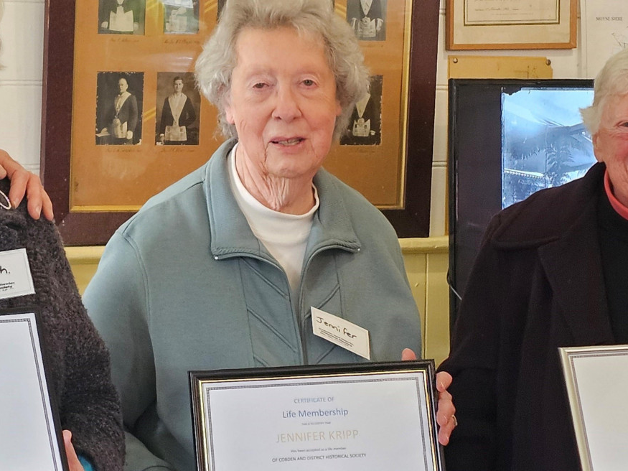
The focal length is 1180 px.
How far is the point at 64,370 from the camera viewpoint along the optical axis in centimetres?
173

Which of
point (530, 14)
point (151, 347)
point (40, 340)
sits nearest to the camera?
point (40, 340)

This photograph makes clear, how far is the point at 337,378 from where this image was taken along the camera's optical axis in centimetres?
186

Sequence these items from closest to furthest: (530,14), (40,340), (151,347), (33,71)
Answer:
1. (40,340)
2. (151,347)
3. (33,71)
4. (530,14)

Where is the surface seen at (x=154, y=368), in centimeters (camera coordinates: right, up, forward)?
(-26, -22, 193)

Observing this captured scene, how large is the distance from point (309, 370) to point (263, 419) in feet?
0.34

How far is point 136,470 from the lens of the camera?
184cm

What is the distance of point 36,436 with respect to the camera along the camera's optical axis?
1561 millimetres

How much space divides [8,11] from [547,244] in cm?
145

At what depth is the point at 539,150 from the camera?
313 centimetres

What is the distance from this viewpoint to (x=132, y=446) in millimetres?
1895

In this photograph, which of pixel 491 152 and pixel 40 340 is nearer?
pixel 40 340

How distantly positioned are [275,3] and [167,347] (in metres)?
0.62

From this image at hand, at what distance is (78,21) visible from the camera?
112 inches

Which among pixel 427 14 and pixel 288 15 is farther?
pixel 427 14

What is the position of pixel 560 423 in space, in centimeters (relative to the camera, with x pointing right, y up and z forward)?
(40, -31, 204)

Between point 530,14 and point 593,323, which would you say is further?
point 530,14

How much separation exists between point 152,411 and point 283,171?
46 cm

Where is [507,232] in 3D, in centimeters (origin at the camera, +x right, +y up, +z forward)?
(34, 0, 216)

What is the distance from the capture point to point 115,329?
1.91 meters

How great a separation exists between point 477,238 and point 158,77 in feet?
2.97

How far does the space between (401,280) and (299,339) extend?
0.83 ft

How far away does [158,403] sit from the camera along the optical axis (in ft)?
6.30
